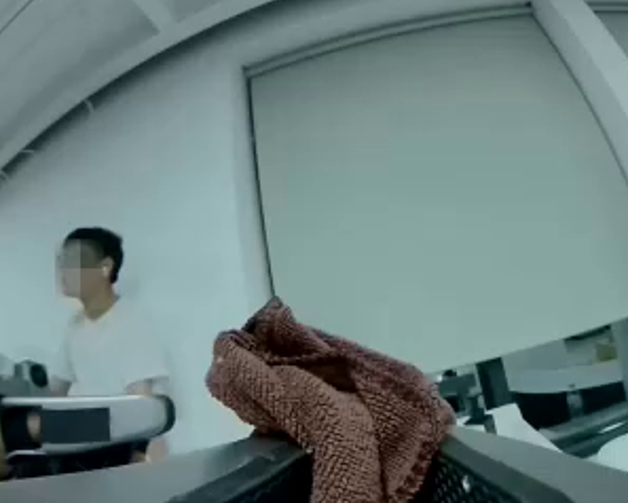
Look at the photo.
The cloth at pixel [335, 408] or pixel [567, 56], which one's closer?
Looks like the cloth at pixel [335, 408].
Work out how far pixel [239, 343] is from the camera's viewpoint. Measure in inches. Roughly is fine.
About 4 inches.
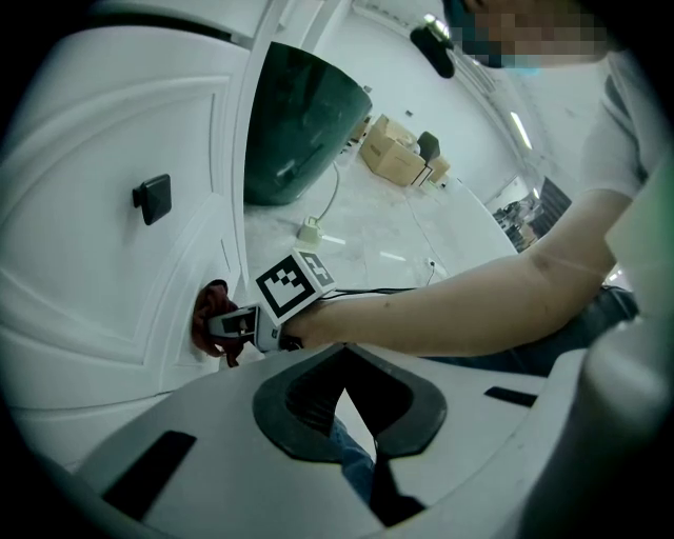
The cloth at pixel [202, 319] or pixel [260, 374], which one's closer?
Looks like pixel [260, 374].
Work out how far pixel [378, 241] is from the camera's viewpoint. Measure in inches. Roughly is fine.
About 42 inches.
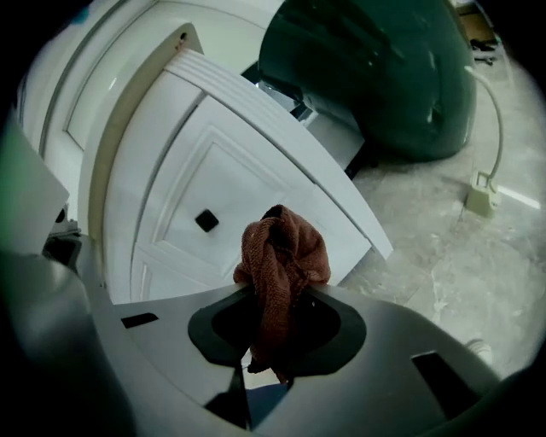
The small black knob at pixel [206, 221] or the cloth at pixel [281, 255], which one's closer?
Looks like the cloth.
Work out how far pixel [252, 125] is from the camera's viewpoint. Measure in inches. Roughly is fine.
About 6 inches.
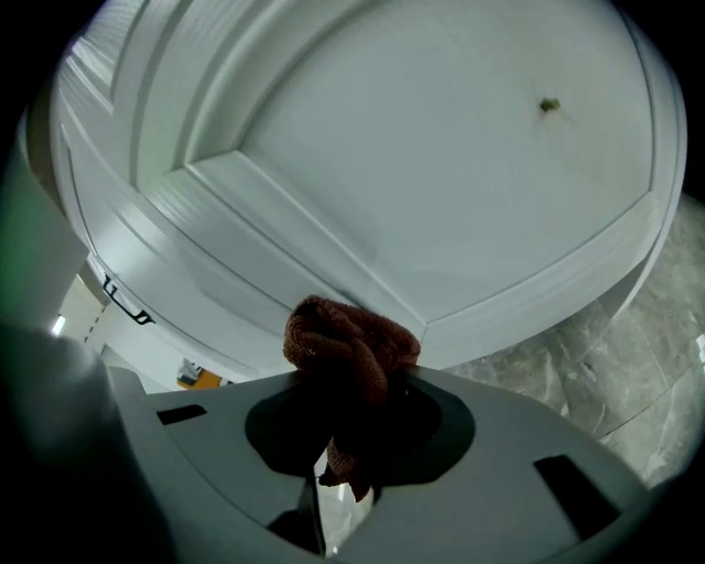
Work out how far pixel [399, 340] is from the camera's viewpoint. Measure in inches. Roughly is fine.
About 4 inches.
